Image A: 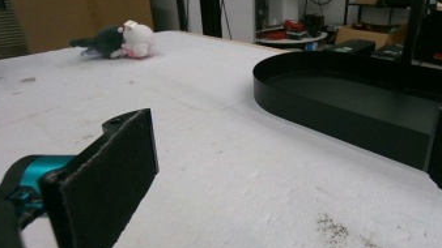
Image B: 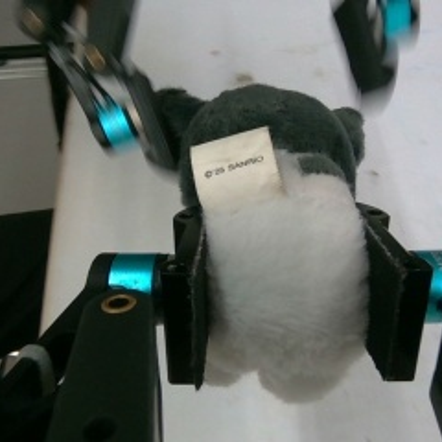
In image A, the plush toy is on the left.
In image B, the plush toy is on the right.
